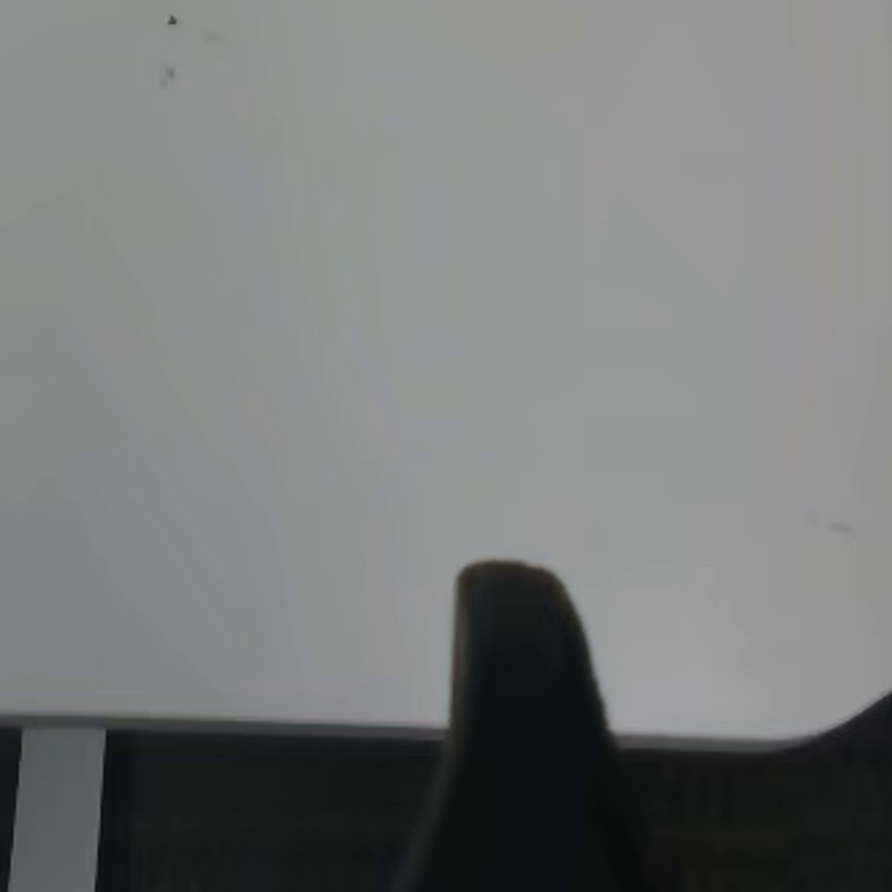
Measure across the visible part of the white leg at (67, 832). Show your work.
Actual size: about 6.2 cm
Edge pixels: (15, 829), (99, 835)
Size in pixels = sqrt((99 - 15)^2 + (835 - 829)^2) = 84 px
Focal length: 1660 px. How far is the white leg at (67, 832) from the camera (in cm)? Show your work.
Distance = focal length * actual size / size in pixels = 1660 * 6.2 / 84 = 122.5 cm
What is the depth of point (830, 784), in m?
1.262
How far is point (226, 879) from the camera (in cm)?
122.6
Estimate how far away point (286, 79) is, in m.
0.545
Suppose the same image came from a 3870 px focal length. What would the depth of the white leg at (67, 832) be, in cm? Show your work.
Distance = focal length * actual size / size in pixels = 3870 * 6.2 / 84 = 285.6 cm
